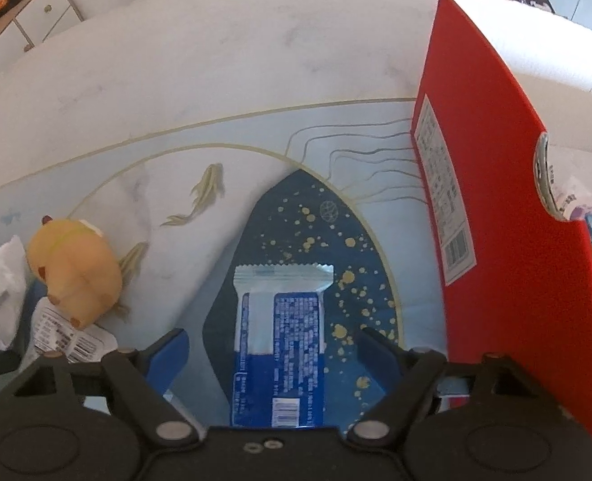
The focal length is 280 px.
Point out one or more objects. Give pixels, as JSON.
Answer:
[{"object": "table mat", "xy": [201, 106]}, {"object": "blue-and-white snack wrapper", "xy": [278, 345]}]

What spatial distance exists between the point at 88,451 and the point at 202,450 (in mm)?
27

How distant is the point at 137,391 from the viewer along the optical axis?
0.06 metres

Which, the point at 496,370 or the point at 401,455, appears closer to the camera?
the point at 401,455

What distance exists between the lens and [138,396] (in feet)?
0.20

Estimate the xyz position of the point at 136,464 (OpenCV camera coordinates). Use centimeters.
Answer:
(-3.1, 4.5, 3.5)

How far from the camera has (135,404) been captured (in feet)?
0.18

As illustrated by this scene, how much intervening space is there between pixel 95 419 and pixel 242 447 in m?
0.04

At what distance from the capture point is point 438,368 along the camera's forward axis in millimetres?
78

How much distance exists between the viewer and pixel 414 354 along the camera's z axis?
92 mm

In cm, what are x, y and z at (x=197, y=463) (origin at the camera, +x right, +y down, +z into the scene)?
(-1.9, 4.5, 4.0)

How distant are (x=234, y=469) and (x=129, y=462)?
0.02 metres

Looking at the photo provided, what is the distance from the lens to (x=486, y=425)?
4.5 cm

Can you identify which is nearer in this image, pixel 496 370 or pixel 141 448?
pixel 141 448

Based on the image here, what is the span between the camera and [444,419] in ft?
0.17

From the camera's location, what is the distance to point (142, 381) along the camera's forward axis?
67mm

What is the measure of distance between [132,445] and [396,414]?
0.06 m

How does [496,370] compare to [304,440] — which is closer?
[304,440]
